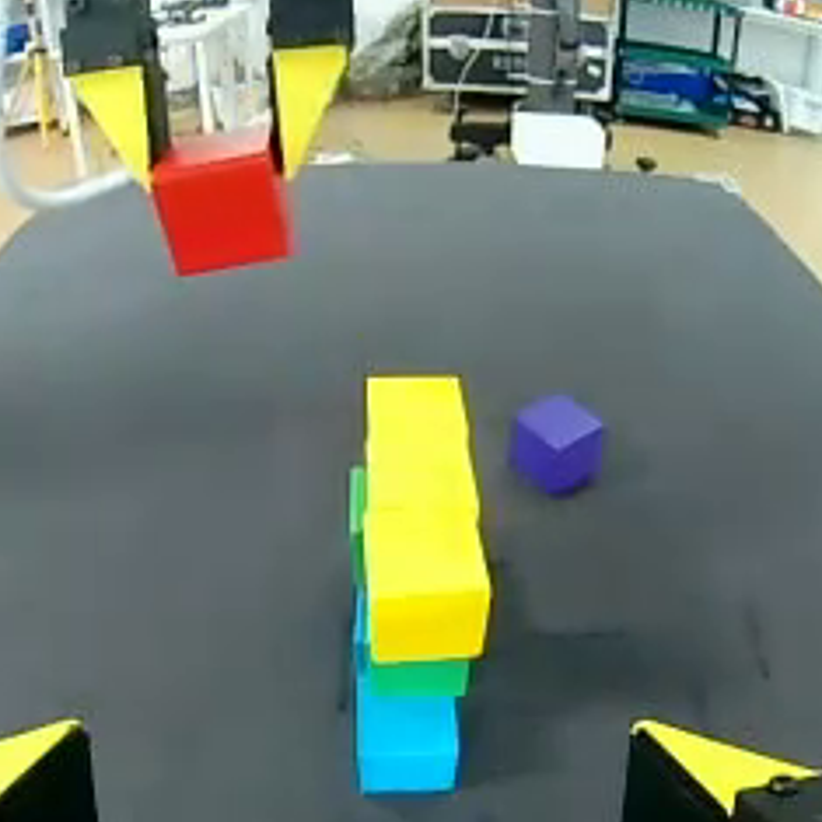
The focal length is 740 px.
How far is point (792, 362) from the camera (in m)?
0.415
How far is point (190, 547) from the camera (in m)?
0.309
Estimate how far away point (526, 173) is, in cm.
64.8
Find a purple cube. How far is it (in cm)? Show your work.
Pixel: (554, 431)
Edges: (523, 410), (590, 476)
Apparent span = √((590 - 523)² + (476 - 410)²) = 94 px
Actual span ≈ 4.4 cm
Depth = focal length × actual span / apparent span = 740 × 4.4 / 94 = 34.6 cm
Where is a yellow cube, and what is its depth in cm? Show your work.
Pixel: (421, 554)
Edges: (425, 513), (431, 660)
Apparent span = √((431 - 425)² + (660 - 513)²) = 147 px
Actual span ≈ 3.9 cm
Depth = focal length × actual span / apparent span = 740 × 3.9 / 147 = 19.6 cm
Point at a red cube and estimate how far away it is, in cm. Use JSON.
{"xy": [218, 194], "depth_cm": 17.4}
